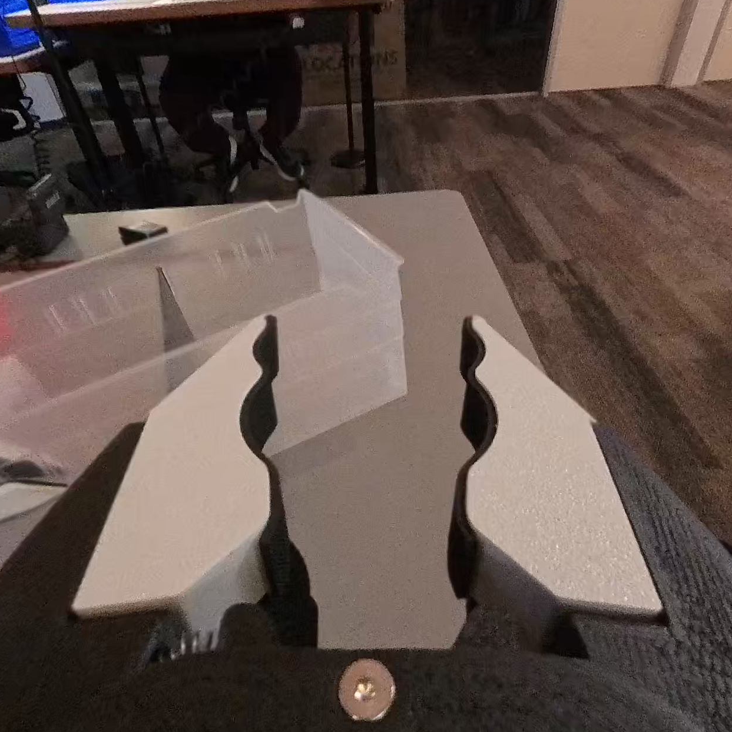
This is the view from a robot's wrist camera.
What distance separates the surface at 605,184 from the surface at 684,19 (feet)?
Answer:
7.1
Could you check which is nearer to the camera, the surface at 605,184 or the surface at 352,207?
Answer:
surface at 352,207
Which one is more in the foreground, the surface at 445,68 or the surface at 206,211?
Answer:
surface at 206,211
Is the surface at 233,152 or is the surface at 335,135 the farther one from the camera?
Answer:
surface at 335,135
What's the camera's distance to the surface at 684,19 (feet)?
Answer:
11.1
